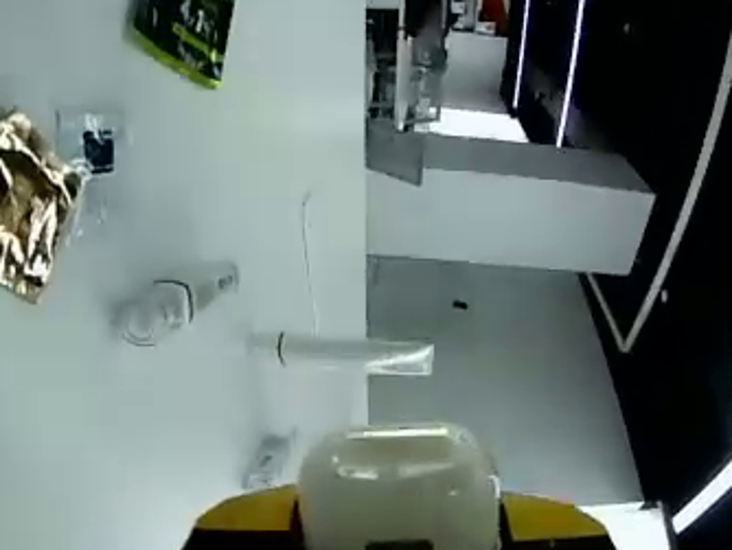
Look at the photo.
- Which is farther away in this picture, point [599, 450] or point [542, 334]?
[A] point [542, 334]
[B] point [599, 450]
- [A]
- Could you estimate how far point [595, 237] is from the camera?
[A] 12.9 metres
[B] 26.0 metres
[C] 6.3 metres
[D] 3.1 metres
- [D]
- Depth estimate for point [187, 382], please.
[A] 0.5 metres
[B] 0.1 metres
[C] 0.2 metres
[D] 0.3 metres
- [D]
